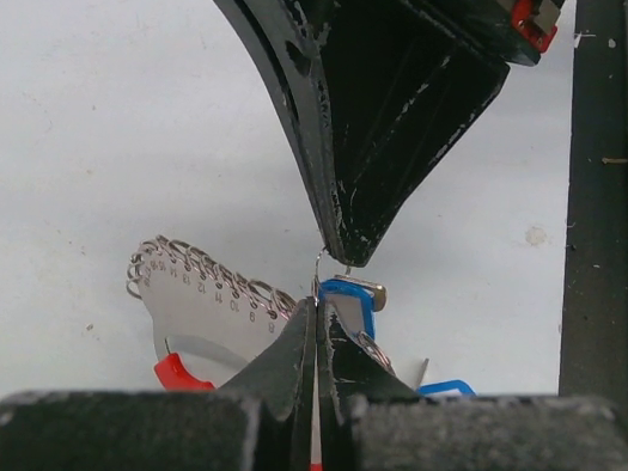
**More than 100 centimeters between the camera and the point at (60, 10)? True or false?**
False

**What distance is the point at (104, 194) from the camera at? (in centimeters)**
33.2 centimeters from the camera.

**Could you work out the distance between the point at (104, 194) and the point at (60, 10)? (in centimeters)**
30.8 centimeters

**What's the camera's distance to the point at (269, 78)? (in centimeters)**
Roughly 14.1 centimeters.

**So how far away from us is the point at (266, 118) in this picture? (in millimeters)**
The point at (266, 118) sits about 349 millimeters away.

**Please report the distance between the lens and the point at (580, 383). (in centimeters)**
Its depth is about 21.9 centimeters.

